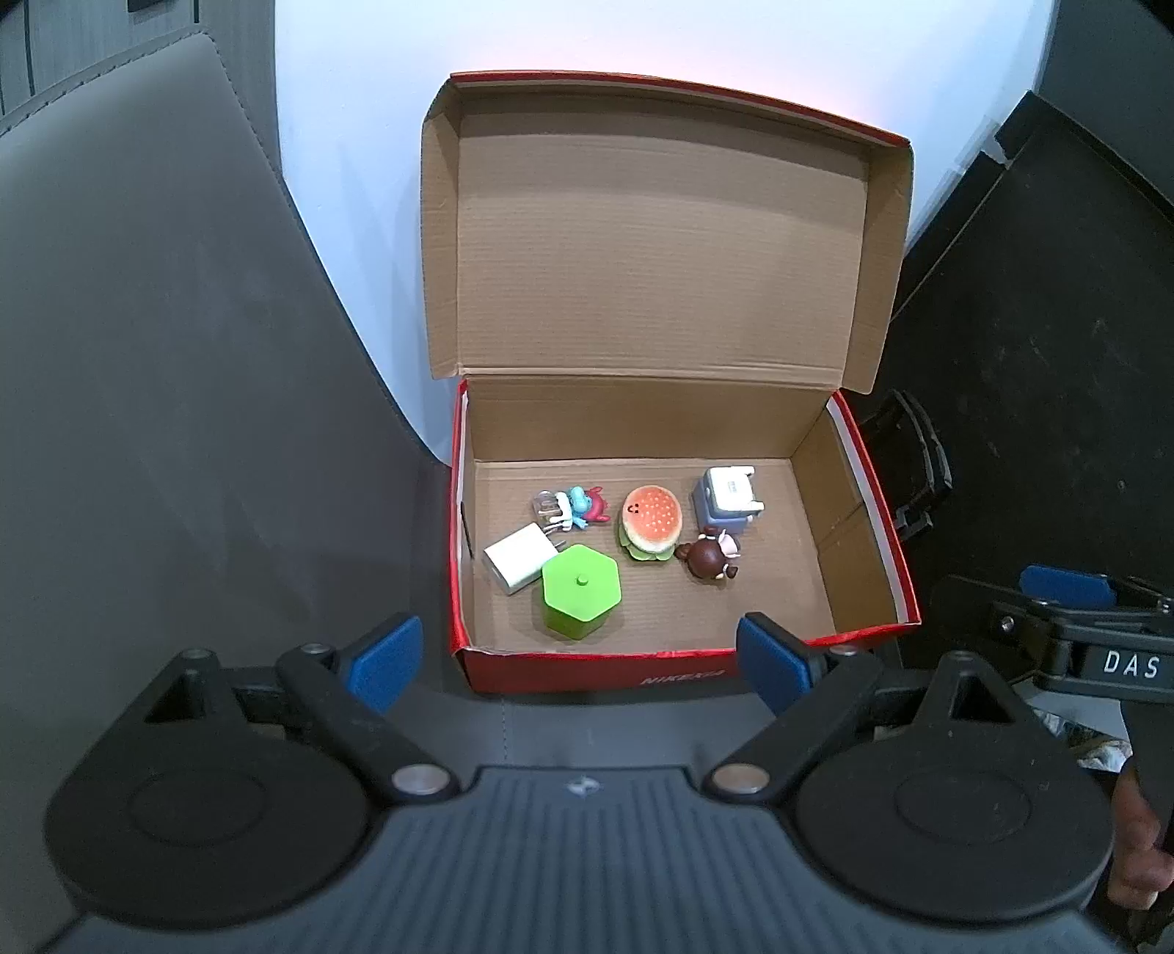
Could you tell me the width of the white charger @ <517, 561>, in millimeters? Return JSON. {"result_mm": 49}
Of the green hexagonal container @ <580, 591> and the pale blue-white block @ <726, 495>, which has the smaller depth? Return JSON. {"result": "green hexagonal container"}
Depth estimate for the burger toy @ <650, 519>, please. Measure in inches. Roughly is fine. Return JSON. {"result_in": 16}
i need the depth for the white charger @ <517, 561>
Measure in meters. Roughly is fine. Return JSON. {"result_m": 0.40}
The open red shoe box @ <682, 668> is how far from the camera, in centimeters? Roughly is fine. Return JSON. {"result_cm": 33}
